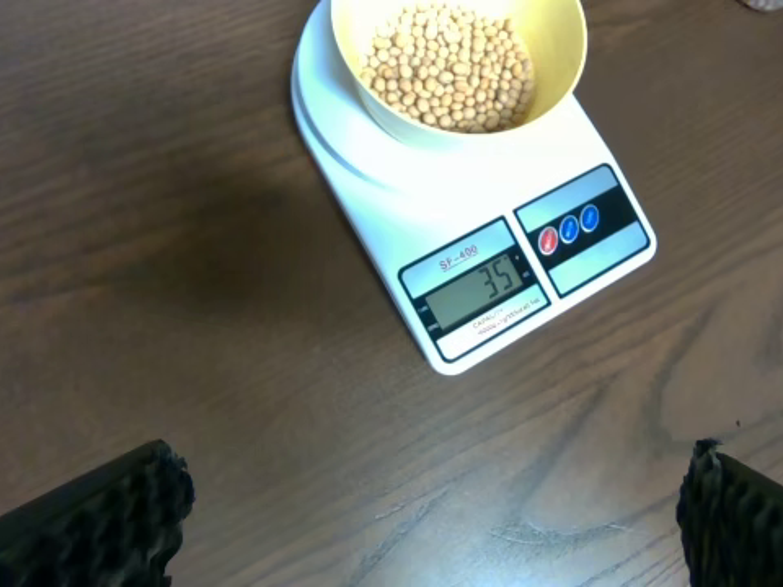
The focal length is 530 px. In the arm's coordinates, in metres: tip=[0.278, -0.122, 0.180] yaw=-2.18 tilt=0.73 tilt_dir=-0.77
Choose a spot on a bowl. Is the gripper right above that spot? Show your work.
Bowl: pixel (555, 57)
Going straight down, the gripper lands at: (386, 450)
Gap right in the picture ≈ 0.075 m
Gap up in the picture ≈ 0.193 m
Picture right, in the arm's axes = (cos(yaw), sin(yaw)) = (cos(-2.18), sin(-2.18)) = (-0.572, -0.820)
Picture up, in the arm's axes = (-sin(yaw), cos(yaw)) = (0.820, -0.572)
Move = gap right · picture right + gap up · picture up = 0.075 · (-0.572, -0.820) + 0.193 · (0.820, -0.572) = (0.115, -0.172) m
Goal = tip + move = (0.278, -0.122) + (0.115, -0.172) = (0.393, -0.294) m
Length of the move = √(0.115² + (-0.172)²) = 0.207 m
Lined up (within 0.02 m)? 0.207 ≥ 0.02, so no
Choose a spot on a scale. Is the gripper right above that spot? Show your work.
Scale: pixel (504, 230)
Going straight down, the gripper lands at: (386, 450)
Gap right in the picture ≈ 0.059 m
Gap up in the picture ≈ 0.115 m
Picture right, in the arm's axes = (cos(yaw), sin(yaw)) = (cos(-2.18), sin(-2.18)) = (-0.572, -0.820)
Picture up, in the arm's axes = (-sin(yaw), cos(yaw)) = (0.820, -0.572)
Move = gap right · picture right + gap up · picture up = 0.059 · (-0.572, -0.820) + 0.115 · (0.820, -0.572) = (0.061, -0.114) m
Goal = tip + move = (0.278, -0.122) + (0.061, -0.114) = (0.339, -0.236) m
Length of the move = √(0.061² + (-0.114)²) = 0.129 m
Lined up (within 0.02 m)? 0.129 ≥ 0.02, so no
